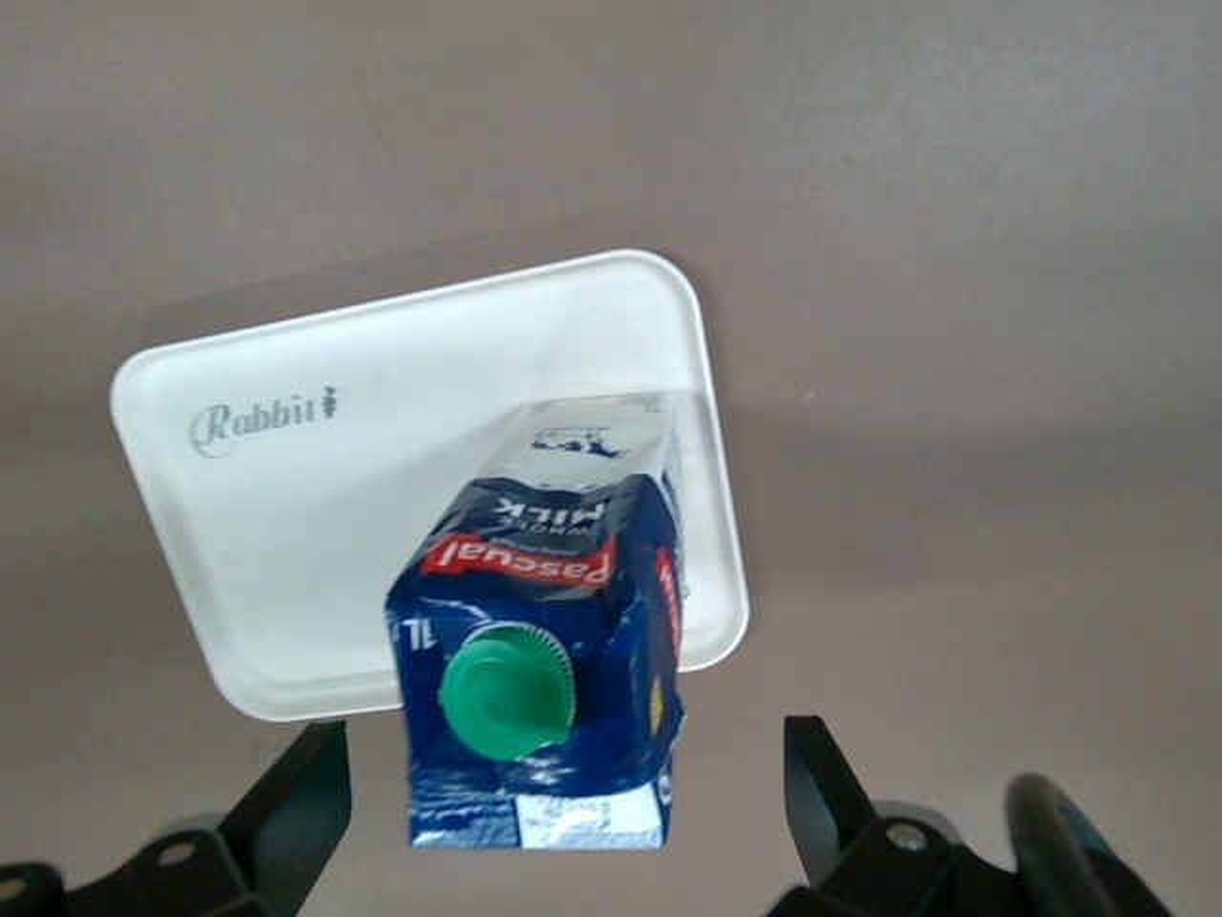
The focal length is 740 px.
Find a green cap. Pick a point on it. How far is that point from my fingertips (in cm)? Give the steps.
Where the fingertips would meet: pixel (567, 730), depth ≈ 16.4 cm
Green cap: pixel (506, 686), depth ≈ 17.9 cm
Ahead = object depth − fingertip depth = 17.9 − 16.4 = 1.5 cm
Right of the fingertips ≈ -1.5 cm
Down from the fingertips ≈ -0.5 cm
Total distance = √(ahead² + right² + down²) = √(1.5² + (-1.5)² + (-0.5)²) = 2.2 cm
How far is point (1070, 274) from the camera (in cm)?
33.4
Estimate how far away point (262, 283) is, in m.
0.366
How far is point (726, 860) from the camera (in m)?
0.440
